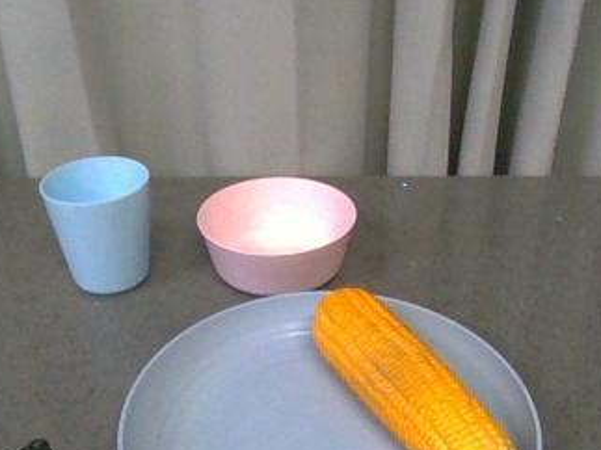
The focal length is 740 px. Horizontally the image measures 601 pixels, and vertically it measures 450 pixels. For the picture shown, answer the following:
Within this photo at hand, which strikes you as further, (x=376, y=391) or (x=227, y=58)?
(x=227, y=58)

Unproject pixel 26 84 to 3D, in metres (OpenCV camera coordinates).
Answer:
(-0.251, -0.128, 0.691)

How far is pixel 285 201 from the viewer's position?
621mm

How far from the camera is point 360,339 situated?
426mm

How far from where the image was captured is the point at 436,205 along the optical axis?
0.683m

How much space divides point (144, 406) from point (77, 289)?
7.18 inches

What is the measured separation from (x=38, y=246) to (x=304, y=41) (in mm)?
289

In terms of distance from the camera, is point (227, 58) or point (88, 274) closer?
point (88, 274)

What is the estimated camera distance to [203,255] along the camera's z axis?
60.9 cm

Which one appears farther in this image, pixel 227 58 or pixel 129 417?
pixel 227 58

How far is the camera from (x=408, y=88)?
26.95 inches

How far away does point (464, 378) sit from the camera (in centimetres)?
43.4

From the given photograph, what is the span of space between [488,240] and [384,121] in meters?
0.174

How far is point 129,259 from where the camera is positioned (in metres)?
0.550

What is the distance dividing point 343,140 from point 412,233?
0.142 metres

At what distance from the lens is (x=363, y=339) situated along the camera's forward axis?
0.424m

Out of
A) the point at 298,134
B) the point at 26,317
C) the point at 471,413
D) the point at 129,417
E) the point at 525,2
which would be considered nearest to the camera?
the point at 471,413

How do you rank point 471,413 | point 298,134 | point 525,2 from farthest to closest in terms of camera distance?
point 298,134
point 525,2
point 471,413

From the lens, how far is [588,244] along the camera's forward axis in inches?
24.35

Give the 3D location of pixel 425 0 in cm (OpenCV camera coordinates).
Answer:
(10.4, -18.5, 63.4)

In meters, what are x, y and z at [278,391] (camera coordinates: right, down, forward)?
(-0.014, 0.103, 0.449)

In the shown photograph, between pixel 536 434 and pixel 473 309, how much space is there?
16.1 cm
